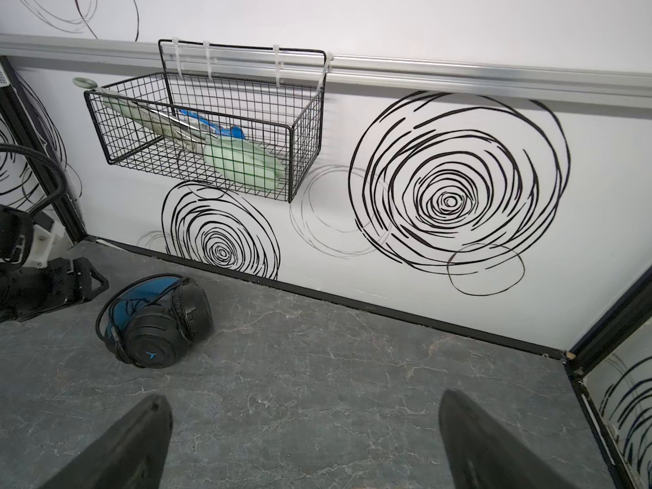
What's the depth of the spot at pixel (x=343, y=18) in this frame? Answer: The spot at pixel (x=343, y=18) sits 37.9 cm from the camera.
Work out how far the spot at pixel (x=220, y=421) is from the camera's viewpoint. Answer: The camera sees the spot at pixel (x=220, y=421) at a depth of 42.9 cm.
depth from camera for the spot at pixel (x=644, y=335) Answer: In this image, the depth of the spot at pixel (x=644, y=335) is roughly 49.6 cm.
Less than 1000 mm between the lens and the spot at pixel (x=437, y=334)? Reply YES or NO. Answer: YES
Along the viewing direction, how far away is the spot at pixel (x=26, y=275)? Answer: In camera coordinates, the spot at pixel (x=26, y=275) has a depth of 35.7 cm.
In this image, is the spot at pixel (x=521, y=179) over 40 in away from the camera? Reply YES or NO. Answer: NO
